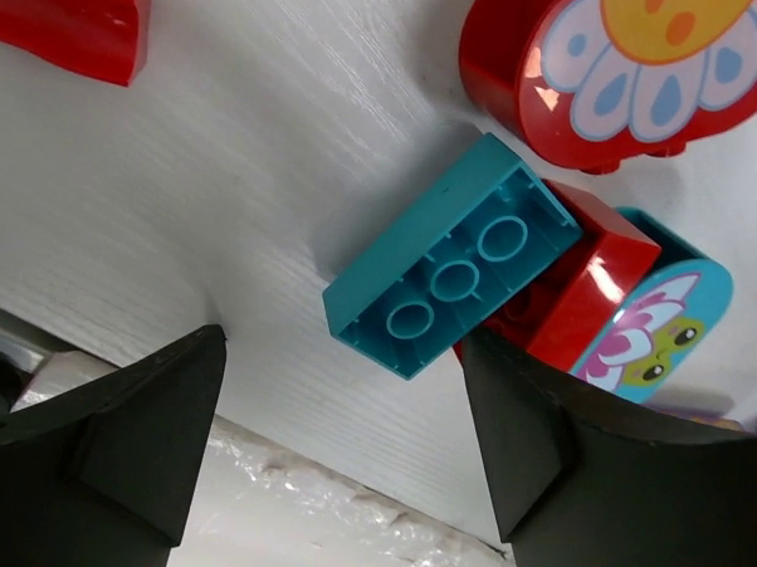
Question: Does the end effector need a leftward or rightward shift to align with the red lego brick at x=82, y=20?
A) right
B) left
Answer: B) left

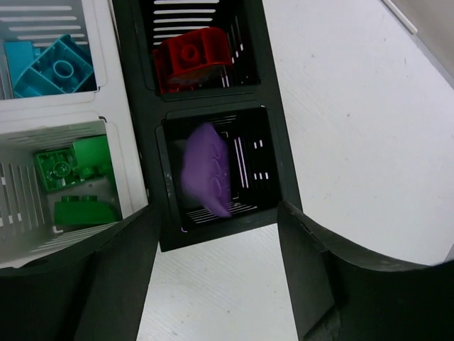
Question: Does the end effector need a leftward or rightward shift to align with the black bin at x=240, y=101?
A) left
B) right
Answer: B) right

